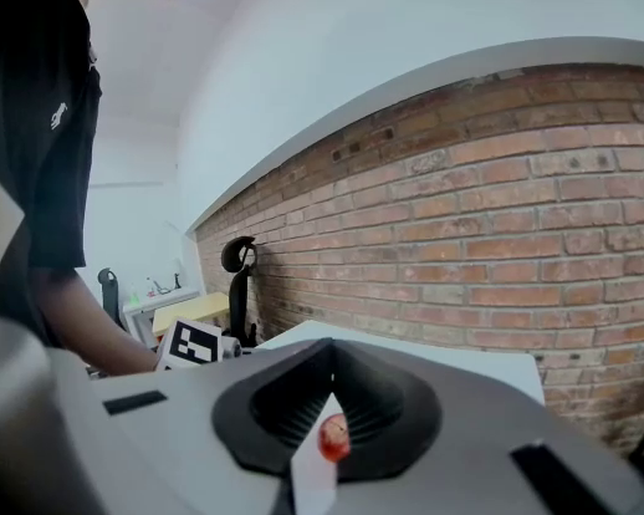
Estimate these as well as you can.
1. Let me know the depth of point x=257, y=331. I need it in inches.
I'd estimate 47.4 inches.
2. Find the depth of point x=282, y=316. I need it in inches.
Around 37.2 inches.
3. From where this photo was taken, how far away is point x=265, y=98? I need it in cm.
Looks like 56.7 centimeters.
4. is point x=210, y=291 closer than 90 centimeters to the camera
No.
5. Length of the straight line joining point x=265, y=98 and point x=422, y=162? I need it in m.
0.611 meters
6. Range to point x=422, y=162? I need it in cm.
Estimated at 40.0 centimeters.
